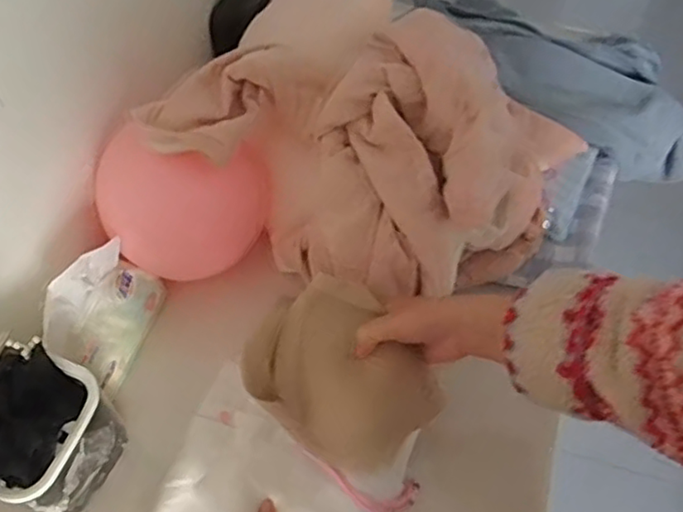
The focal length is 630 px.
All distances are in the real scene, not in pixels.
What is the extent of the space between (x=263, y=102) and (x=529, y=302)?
1.246ft

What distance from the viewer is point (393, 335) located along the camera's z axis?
0.59 meters

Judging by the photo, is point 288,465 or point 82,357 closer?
point 288,465

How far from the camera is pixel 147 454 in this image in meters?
0.81

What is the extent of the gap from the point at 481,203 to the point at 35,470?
20.03 inches

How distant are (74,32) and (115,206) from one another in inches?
35.95

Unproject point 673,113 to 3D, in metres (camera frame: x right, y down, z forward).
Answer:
(0.453, -0.192, 0.926)

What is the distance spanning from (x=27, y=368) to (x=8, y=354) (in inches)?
0.88

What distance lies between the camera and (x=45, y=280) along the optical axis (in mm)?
697

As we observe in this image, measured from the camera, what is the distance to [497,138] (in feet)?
2.33

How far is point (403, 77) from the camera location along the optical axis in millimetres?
648

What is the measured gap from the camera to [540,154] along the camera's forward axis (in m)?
0.81

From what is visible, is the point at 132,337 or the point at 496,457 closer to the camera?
the point at 132,337

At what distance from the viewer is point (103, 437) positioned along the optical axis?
2.066 ft

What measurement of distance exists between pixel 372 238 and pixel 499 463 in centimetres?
41.9

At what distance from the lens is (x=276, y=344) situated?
59.0 centimetres

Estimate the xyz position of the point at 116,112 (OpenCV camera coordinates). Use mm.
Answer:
(-536, -338, 1489)

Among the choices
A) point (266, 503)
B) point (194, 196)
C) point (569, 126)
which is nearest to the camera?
point (266, 503)

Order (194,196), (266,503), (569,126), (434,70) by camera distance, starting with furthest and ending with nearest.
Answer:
(569,126)
(194,196)
(434,70)
(266,503)

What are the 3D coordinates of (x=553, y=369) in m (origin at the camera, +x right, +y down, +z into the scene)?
(0.170, 0.092, 0.515)

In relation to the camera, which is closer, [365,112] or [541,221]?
[365,112]

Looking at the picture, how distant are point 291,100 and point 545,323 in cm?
38.1

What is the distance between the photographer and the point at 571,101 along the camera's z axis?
2.939ft
